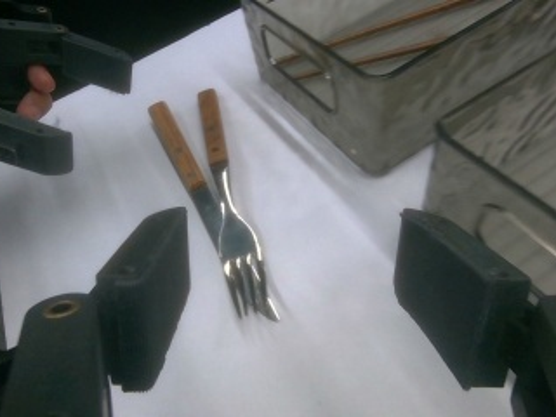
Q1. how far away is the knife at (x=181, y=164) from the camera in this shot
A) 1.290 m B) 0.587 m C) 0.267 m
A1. C)

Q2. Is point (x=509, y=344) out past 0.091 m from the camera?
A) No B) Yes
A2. A)

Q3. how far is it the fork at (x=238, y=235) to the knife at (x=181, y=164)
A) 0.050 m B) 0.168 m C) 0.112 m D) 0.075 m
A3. D)

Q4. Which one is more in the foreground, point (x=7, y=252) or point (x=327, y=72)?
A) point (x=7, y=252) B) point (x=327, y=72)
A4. B)

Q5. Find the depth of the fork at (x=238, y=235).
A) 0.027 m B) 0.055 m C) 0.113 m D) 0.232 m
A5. D)

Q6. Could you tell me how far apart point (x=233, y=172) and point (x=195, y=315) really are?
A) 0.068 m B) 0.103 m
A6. B)

